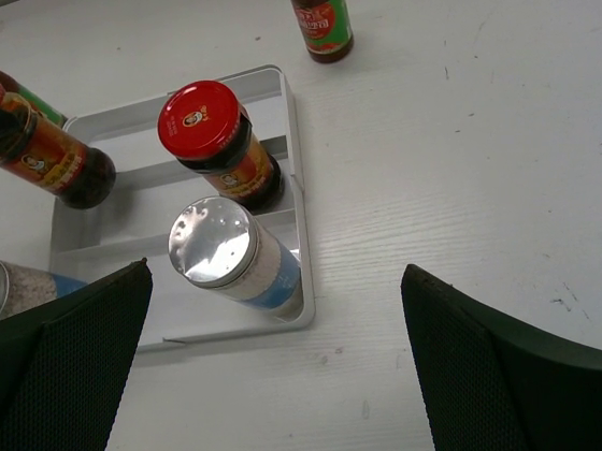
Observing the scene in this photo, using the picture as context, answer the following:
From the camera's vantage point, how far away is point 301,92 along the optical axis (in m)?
0.467

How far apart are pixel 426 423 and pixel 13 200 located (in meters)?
0.541

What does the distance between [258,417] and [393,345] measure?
0.440 ft

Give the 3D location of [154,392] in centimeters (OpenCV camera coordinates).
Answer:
(-14.1, 16.0, 39.8)

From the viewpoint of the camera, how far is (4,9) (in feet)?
2.192

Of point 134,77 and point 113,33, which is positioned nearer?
point 134,77

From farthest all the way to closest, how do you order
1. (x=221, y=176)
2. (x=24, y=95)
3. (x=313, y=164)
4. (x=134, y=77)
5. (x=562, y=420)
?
(x=134, y=77)
(x=24, y=95)
(x=313, y=164)
(x=221, y=176)
(x=562, y=420)

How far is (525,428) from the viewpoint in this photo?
71mm

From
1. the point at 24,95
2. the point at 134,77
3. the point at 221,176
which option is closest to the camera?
the point at 221,176

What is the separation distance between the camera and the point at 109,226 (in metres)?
0.467

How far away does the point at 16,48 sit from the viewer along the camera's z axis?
626 mm

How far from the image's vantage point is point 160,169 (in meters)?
0.459

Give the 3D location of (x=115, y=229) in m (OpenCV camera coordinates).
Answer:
(-0.206, 0.004, 0.463)

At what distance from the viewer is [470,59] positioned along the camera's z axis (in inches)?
16.82

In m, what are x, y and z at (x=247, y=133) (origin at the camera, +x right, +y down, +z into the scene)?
(-0.041, -0.070, 0.322)

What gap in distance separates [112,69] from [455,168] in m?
0.458

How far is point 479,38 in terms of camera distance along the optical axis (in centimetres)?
43.3

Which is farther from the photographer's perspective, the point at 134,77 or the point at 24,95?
the point at 134,77

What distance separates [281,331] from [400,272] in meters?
0.121

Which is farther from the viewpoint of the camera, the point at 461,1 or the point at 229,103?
the point at 461,1

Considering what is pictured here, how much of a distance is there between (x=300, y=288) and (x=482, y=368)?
0.281m

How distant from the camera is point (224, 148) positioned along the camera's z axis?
305 millimetres

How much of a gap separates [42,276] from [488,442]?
1.177ft
